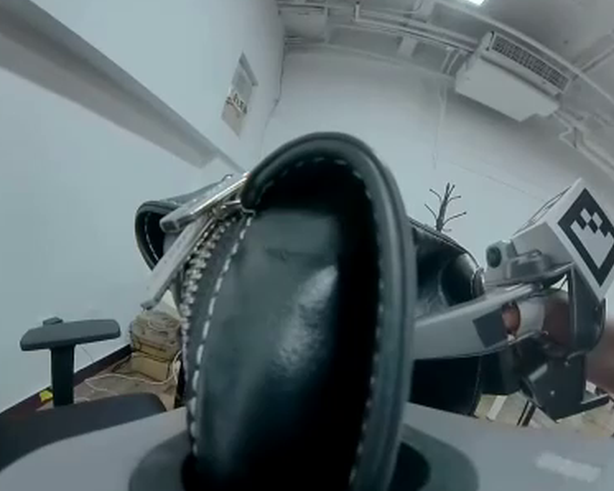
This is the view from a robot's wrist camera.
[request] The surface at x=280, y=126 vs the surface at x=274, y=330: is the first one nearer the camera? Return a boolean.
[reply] false
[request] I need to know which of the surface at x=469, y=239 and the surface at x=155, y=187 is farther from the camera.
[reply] the surface at x=469, y=239
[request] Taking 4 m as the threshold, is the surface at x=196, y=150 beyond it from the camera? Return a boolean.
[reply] false
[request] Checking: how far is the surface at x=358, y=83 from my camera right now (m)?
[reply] 2.22 m
